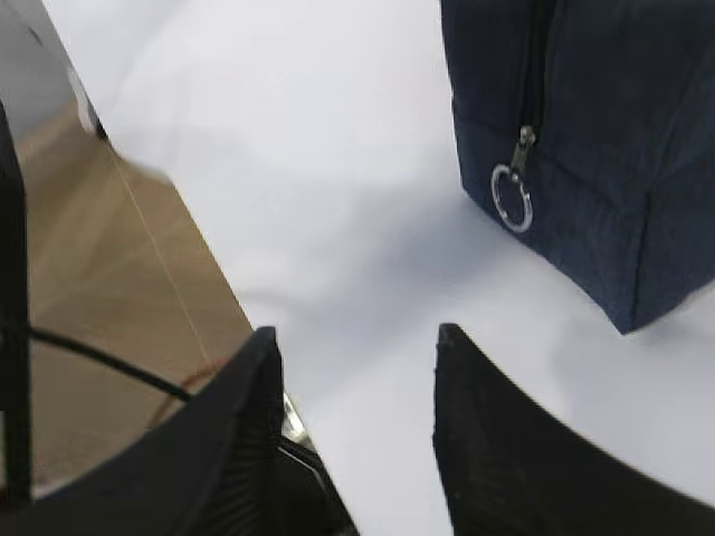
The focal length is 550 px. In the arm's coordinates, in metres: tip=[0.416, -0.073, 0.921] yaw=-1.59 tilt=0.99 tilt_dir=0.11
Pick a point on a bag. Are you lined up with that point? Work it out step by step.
Bag: at (602, 146)
Where the gripper would land, going straight down: (416, 475)
Error right in the picture ≈ 0.081 m
Error up in the picture ≈ 0.088 m
Picture right, in the arm's axes = (cos(yaw), sin(yaw)) = (cos(-1.59), sin(-1.59)) = (-0.019, -1.000)
Picture up, in the arm's axes = (-sin(yaw), cos(yaw)) = (1.000, -0.019)
Move = error right × picture right + error up × picture up = 0.081 × (-0.019, -1.000) + 0.088 × (1.000, -0.019) = (0.086, -0.083) m
New position = tip + move = (0.416, -0.073) + (0.086, -0.083) = (0.502, -0.156) m
Length of the move = √(0.086² + (-0.083)²) = 0.120 m
Lined up (within 0.02 m)? 0.120 ≥ 0.02, so no
